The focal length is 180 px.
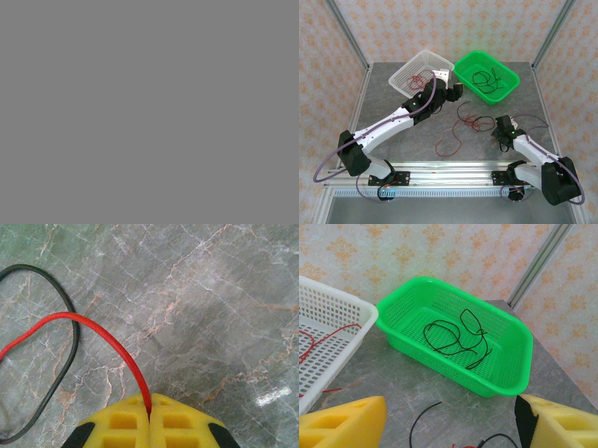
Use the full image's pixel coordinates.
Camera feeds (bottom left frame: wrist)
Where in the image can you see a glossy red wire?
(94, 324)

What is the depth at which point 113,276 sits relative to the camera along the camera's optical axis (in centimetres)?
10.4

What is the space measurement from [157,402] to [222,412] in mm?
38

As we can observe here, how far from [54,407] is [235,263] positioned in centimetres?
13.7

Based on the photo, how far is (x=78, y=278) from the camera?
10.9cm

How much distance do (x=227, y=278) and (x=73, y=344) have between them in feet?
0.301

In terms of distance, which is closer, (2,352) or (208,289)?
(208,289)

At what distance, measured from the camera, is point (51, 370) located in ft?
0.385

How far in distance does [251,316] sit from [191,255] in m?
0.042

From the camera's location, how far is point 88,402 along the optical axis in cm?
11.2

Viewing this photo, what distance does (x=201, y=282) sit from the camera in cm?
9.3

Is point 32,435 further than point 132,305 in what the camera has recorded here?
Yes

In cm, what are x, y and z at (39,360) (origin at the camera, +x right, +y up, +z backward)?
(-7.3, -1.7, -11.9)

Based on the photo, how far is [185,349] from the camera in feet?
0.316

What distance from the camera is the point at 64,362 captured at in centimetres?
11.5

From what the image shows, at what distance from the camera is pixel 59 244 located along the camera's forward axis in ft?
0.366

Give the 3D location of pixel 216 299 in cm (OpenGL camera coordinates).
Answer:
(3.3, 1.8, -9.2)
